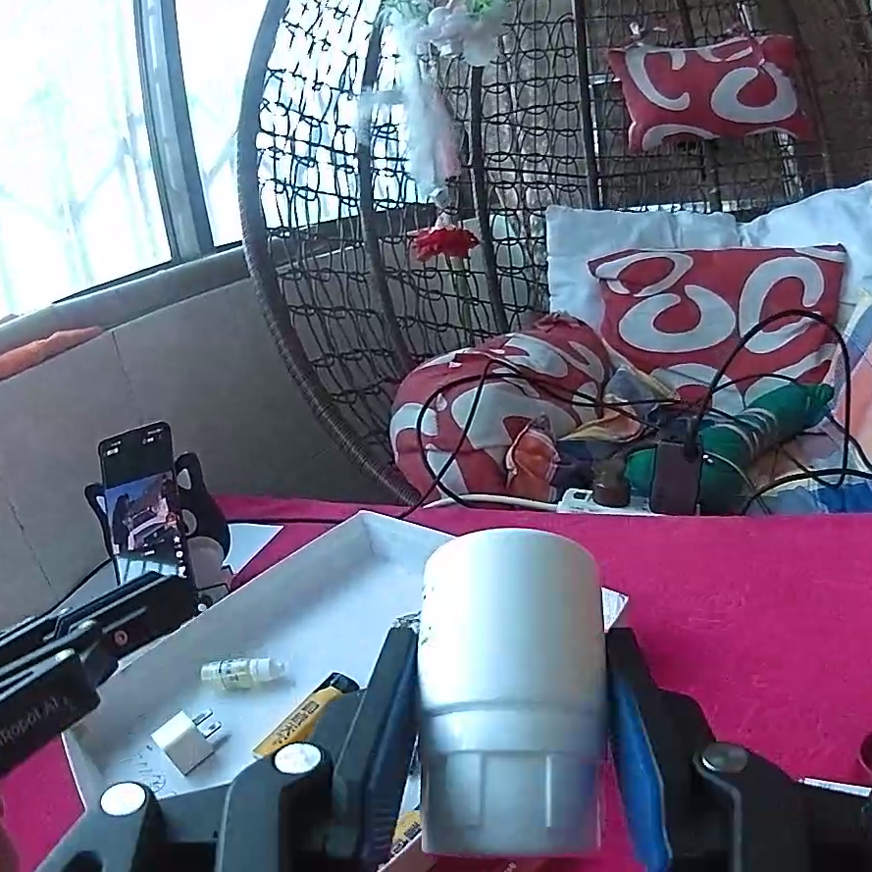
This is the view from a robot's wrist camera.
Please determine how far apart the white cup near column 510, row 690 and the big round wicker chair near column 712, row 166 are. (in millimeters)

~1053 mm.

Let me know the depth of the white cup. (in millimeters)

~94 mm.

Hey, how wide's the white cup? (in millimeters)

~32 mm.

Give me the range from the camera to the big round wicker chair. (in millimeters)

~898 mm.

